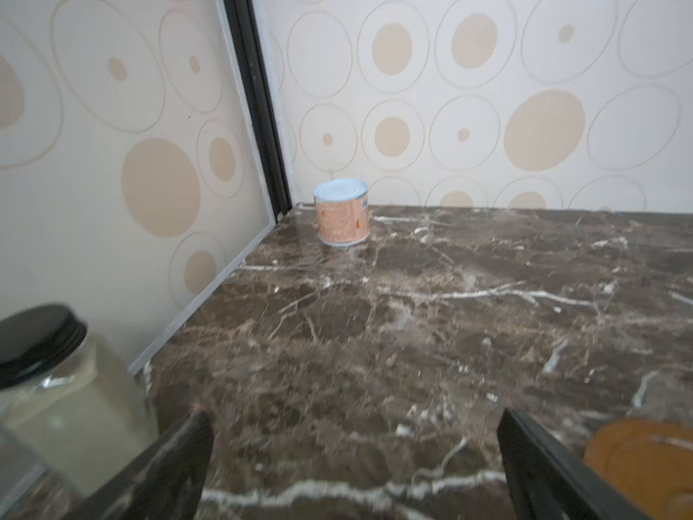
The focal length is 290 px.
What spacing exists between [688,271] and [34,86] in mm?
609

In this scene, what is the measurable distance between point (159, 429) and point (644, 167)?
25.52 inches

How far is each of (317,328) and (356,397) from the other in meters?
0.078

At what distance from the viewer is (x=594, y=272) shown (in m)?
0.301

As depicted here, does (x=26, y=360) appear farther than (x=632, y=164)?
No

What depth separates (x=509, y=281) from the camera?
0.994ft

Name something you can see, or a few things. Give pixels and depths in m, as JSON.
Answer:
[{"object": "brown disc", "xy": [674, 468], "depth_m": 0.154}]

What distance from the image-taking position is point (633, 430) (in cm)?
17.3

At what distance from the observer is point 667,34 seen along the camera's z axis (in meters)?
0.339

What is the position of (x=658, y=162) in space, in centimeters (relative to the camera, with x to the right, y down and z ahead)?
(44.8, -13.1, 40.1)

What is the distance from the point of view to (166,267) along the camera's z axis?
0.348m

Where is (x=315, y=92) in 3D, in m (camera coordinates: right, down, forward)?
(-0.048, -0.254, 0.473)

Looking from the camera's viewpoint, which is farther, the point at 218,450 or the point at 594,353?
the point at 594,353

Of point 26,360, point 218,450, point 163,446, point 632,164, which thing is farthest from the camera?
point 632,164

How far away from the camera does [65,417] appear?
0.497 feet

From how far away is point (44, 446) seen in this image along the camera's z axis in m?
0.152

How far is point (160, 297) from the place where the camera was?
342 mm

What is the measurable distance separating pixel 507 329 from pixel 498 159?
0.995 feet
